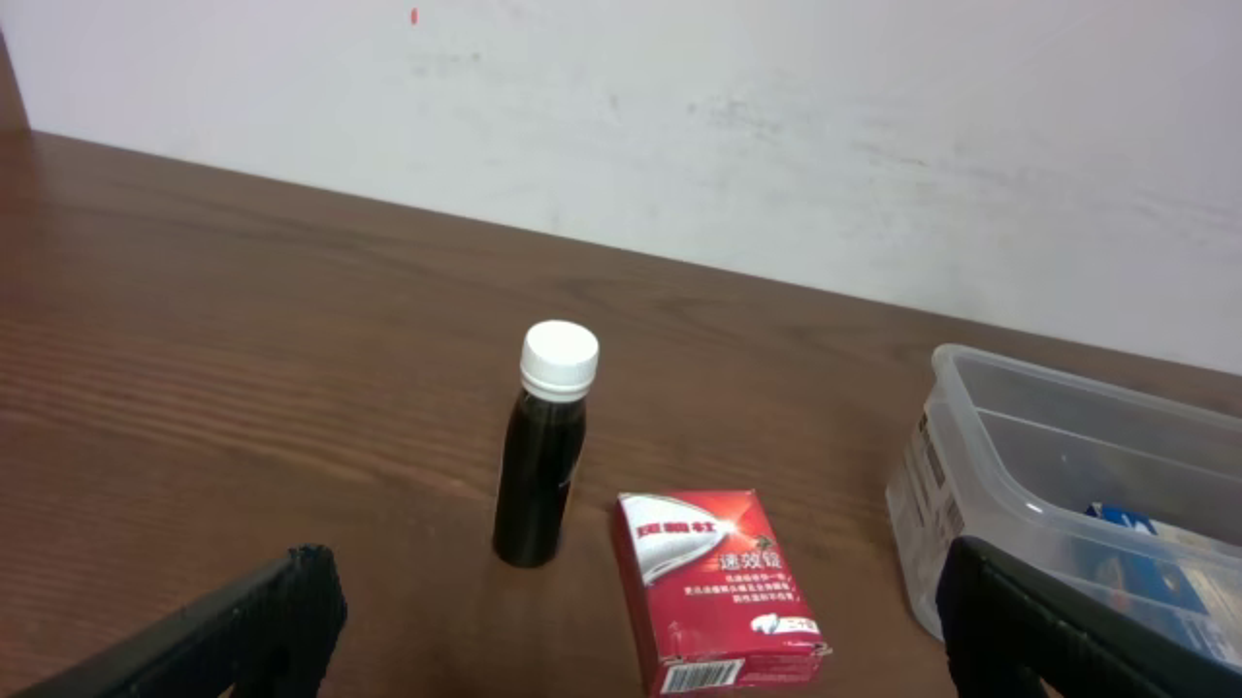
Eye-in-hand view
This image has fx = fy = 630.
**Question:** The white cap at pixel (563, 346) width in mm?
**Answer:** 28mm.

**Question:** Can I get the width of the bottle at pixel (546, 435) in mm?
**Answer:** 29mm.

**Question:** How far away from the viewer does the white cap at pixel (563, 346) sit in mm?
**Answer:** 239mm.

